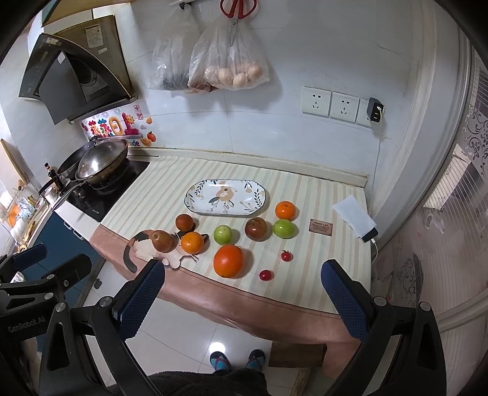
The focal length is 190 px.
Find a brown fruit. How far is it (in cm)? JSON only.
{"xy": [183, 221], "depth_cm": 54.4}
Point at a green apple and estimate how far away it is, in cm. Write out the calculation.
Pixel: (222, 234)
Edge pixels: (213, 235), (231, 234)
Span in pixels = sqrt((231 - 213)^2 + (235 - 234)^2) = 18 px
Real span ≈ 5.0 cm
Depth = focal length * real span / span in pixels = 190 * 5.0 / 18 = 52.8 cm
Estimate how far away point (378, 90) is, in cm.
36.1
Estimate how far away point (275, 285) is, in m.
0.44
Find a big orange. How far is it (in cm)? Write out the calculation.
Pixel: (229, 257)
Edge pixels: (213, 261), (243, 261)
Span in pixels = 243 - 213 = 30 px
Real span ≈ 7.4 cm
Depth = focal length * real span / span in pixels = 190 * 7.4 / 30 = 46.9 cm
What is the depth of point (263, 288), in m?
0.44
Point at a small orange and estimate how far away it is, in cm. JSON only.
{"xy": [192, 241], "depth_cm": 49.4}
